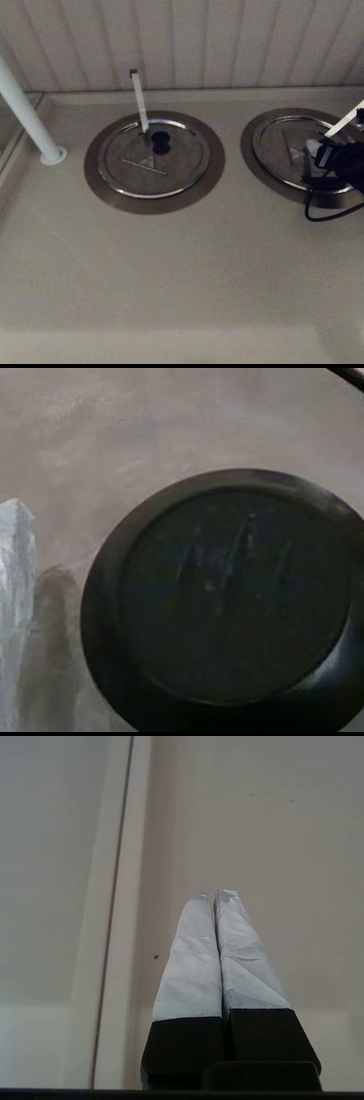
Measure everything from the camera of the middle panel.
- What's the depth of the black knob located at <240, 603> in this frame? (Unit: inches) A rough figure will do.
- 4 inches.
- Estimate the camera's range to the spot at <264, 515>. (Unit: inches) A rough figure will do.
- 4 inches.
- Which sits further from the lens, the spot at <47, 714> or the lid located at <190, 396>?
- The lid located at <190, 396>.
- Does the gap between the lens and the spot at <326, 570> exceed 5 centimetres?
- Yep.
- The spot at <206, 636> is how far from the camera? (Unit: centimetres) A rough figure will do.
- 10 centimetres.
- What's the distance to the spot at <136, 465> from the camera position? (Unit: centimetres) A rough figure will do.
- 15 centimetres.
